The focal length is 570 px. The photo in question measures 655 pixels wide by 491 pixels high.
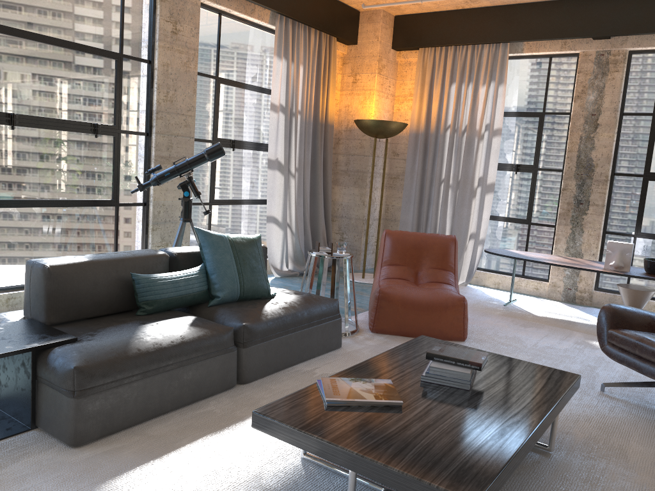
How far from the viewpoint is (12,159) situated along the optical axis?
4.14 meters

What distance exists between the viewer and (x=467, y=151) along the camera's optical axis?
6.60 m

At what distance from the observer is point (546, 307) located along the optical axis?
19.3ft

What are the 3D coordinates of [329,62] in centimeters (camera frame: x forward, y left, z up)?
(676, -2, 218)

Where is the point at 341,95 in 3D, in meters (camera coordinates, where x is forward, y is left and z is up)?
(7.23, -0.18, 1.91)

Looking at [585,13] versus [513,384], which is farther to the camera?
[585,13]

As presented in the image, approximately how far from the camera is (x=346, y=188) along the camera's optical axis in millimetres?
7279

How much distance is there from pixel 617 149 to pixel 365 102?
9.49 feet

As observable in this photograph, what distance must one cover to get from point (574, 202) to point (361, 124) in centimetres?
247

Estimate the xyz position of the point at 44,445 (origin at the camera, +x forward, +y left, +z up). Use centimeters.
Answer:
(242, 121, -85)

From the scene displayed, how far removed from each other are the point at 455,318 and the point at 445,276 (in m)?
0.58

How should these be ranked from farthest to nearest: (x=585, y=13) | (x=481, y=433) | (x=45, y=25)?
(x=585, y=13)
(x=45, y=25)
(x=481, y=433)

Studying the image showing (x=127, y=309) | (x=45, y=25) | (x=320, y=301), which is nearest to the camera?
(x=127, y=309)

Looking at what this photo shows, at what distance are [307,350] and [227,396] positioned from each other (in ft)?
2.49

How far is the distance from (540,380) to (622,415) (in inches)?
33.2

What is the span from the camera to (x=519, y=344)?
4459 millimetres

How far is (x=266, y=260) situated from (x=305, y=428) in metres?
2.13

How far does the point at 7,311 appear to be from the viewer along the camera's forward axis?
419 centimetres

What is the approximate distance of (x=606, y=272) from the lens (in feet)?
16.7

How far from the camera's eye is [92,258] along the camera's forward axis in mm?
3063

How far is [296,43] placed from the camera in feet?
20.4

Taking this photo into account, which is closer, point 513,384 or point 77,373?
point 77,373

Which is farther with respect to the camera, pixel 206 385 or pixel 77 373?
pixel 206 385
